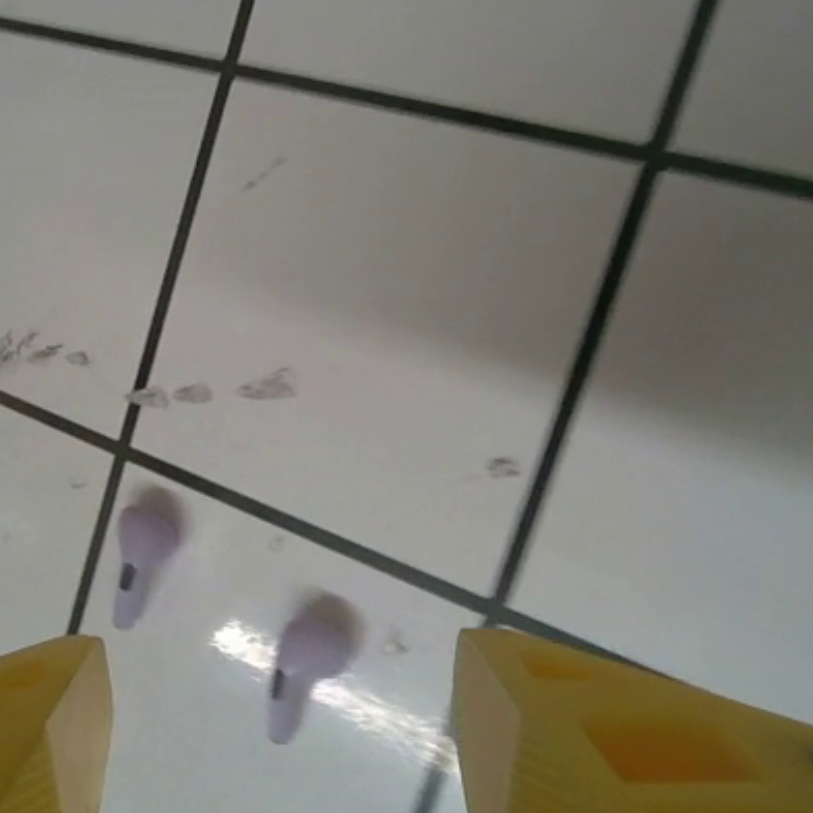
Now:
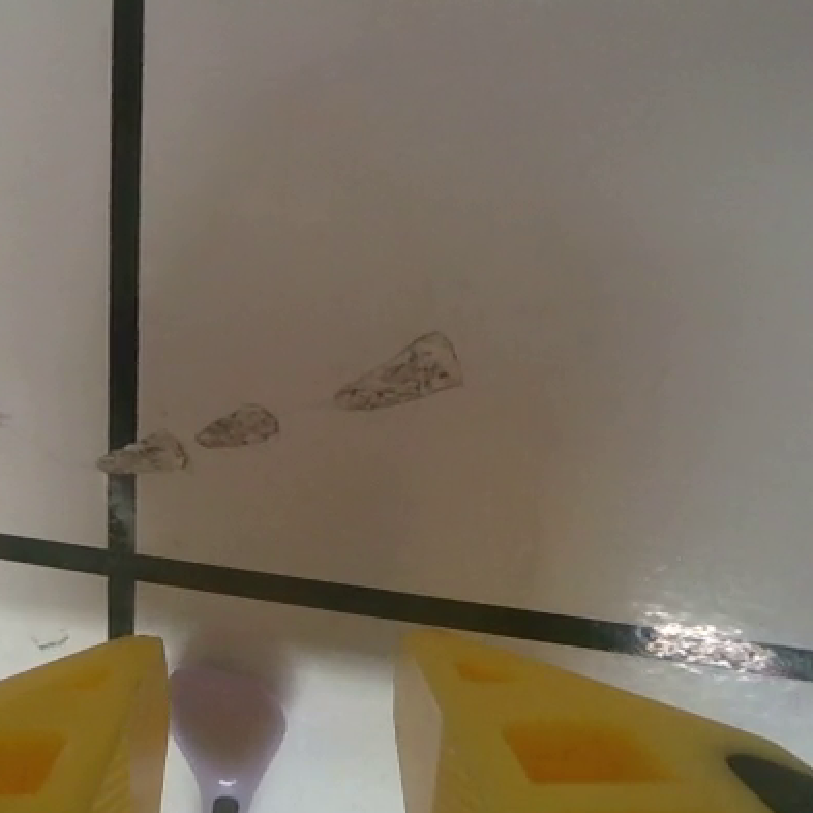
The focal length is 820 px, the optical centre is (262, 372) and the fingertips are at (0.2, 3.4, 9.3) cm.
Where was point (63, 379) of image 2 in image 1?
[121, 350]
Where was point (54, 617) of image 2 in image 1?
[84, 470]
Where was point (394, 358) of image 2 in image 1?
[268, 375]
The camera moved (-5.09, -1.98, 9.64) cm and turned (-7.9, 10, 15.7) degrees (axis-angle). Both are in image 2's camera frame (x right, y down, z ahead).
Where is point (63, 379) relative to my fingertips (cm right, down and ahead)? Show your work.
Same point in image 1: (121, 350)
Lens distortion: small
With the camera's turn undone = (121, 350) rotated by (7.9, -10, -15.7) degrees = (-50, 295)
Parallax in x = -50 − 63 = -113 px
Pixels from centre = -50 − 262 = -312 px
Depth = (focal length × move right − pixels from centre × move ahead) / parallax = (820 × (-5.09) − (-312) × 9.64) / (-113) = (-4173.8 − (-3007.68)) / (-113) = -1166.12 / (-113) = 10.3 cm
Right of the camera = (x − centre x) × depth / focal length = (63 − 262) × 10.3 / 820 = -2.5 cm
Down from the camera = (y − centre y) × depth / focal length = (379 − 372) × 10.3 / 820 = 0.1 cm
Offset = (right, down, depth) − fingertips = (-2.5, 0.1, 10.3) − (0.2, 3.4, 9.3) = (-2.7, -3.3, 1.0) cm
Between the fingers? no
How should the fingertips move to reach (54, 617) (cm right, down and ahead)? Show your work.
Same point in image 1: (84, 470)
Lens distortion: small
With the camera's turn undone = (84, 470) rotated by (7.9, -10, -15.7) degrees = (-49, 426)
Parallax in y = 426 − 617 = -191 px
Pixels from centre = 426 − 372 = 54 px
Depth = (focal length × move down − pixels from centre × move ahead) / parallax = (820 × (-1.98) − 54 × 9.64) / (-191) = (-1623.6 − 520.56) / (-191) = -2144.16 / (-191) = 11.2 cm
Right of the camera = (x − centre x) × depth / focal length = (54 − 262) × 11.2 / 820 = -2.8 cm
Down from the camera = (y − centre y) × depth / focal length = (617 − 372) × 11.2 / 820 = 3.3 cm
Offset = (right, down, depth) − fingertips = (-2.8, 3.3, 11.2) − (0.2, 3.4, 9.3) = (-3.0, -0.1, 1.9) cm
Between the fingers? no
